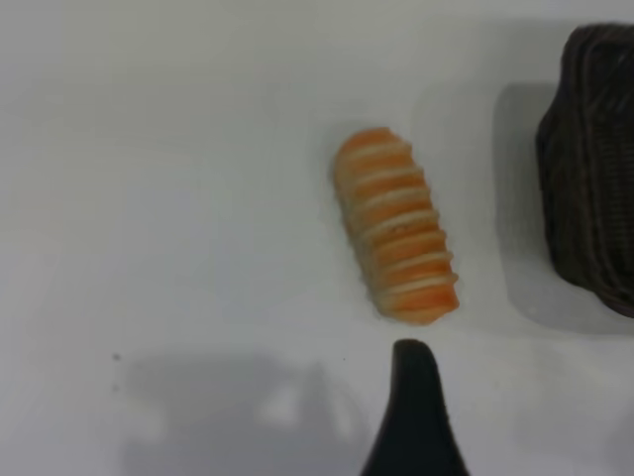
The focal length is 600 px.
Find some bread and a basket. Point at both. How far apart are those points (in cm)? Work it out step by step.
Bread: at (397, 238), depth ≈ 41.0 cm
Basket: at (593, 169), depth ≈ 37.8 cm
Gap in the image plane ≈ 12.4 cm
Depth gap = 41.0 − 37.8 = 3.2 cm
Straight-line distance = √(gap in the image plane² + depth gap²) = √(12.4² + 3.2²) = 12.8 cm
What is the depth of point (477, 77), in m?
0.496
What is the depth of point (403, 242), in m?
0.410
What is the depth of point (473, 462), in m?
0.420
